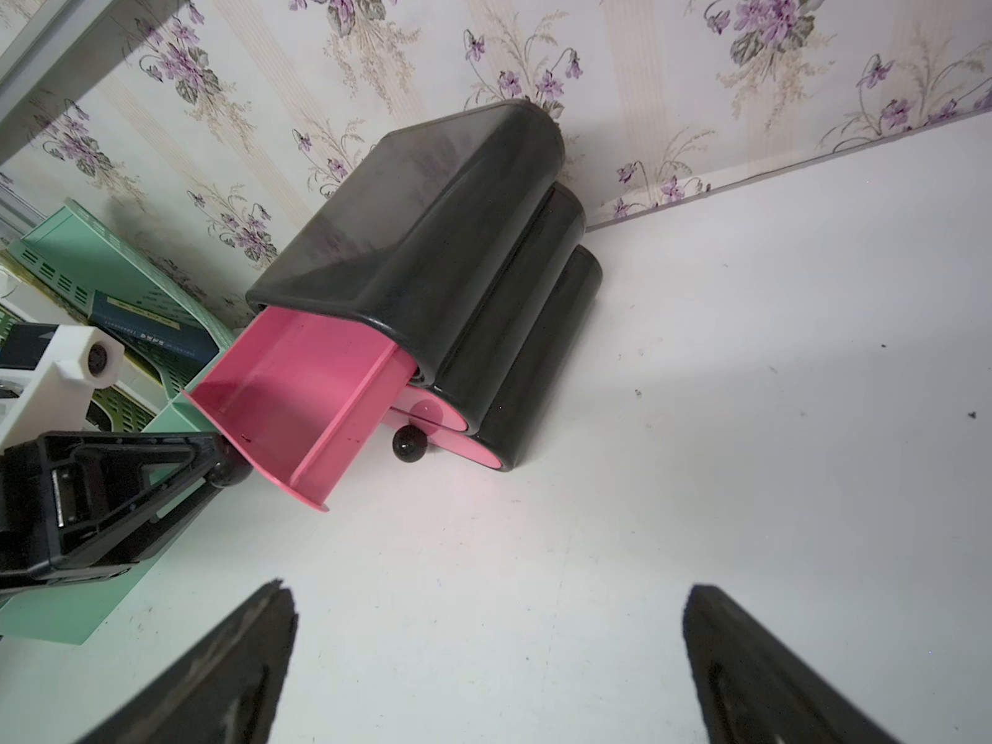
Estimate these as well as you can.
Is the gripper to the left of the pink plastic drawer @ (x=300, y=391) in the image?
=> No
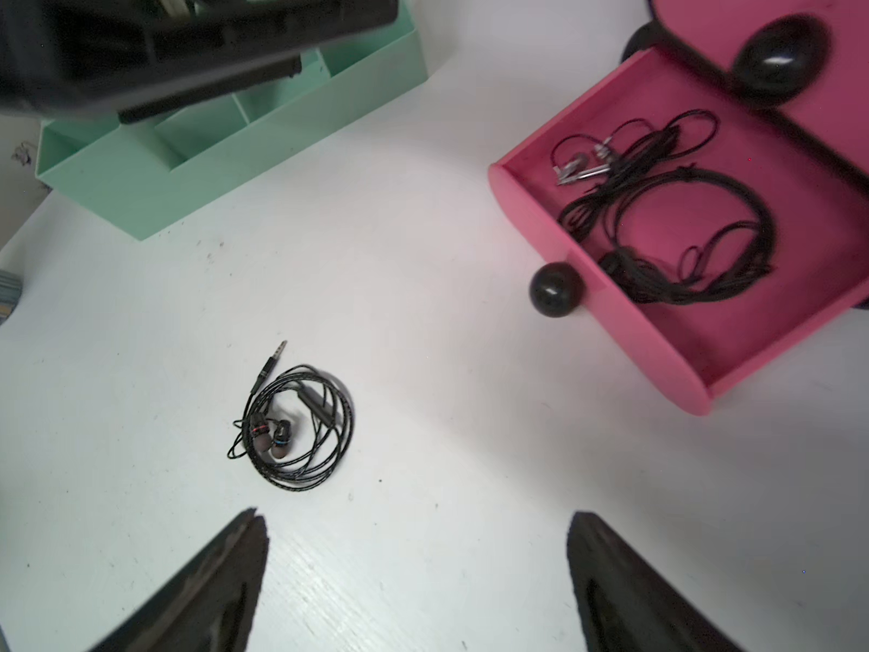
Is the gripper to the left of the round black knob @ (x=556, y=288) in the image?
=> Yes
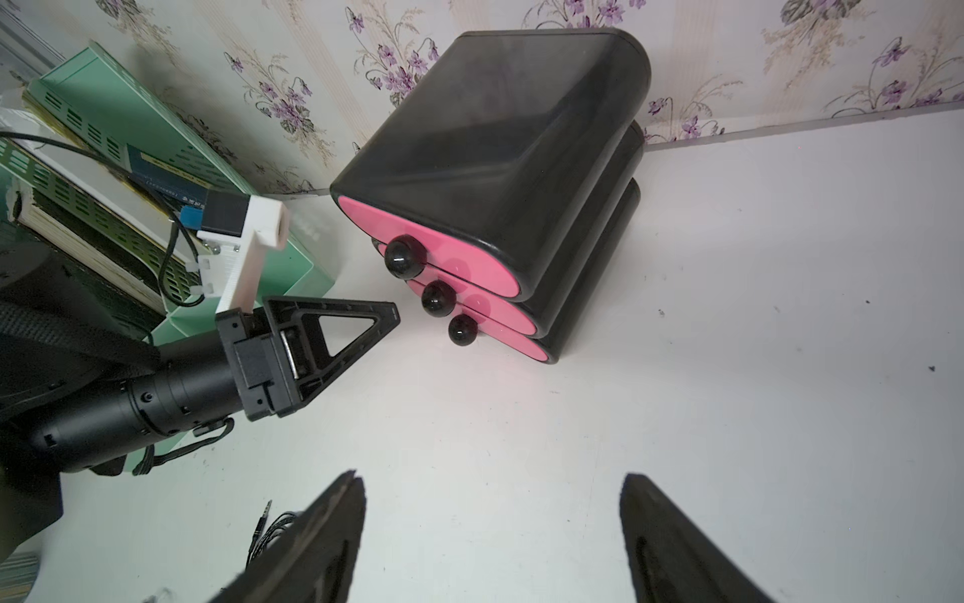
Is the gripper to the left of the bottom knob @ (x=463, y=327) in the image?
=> No
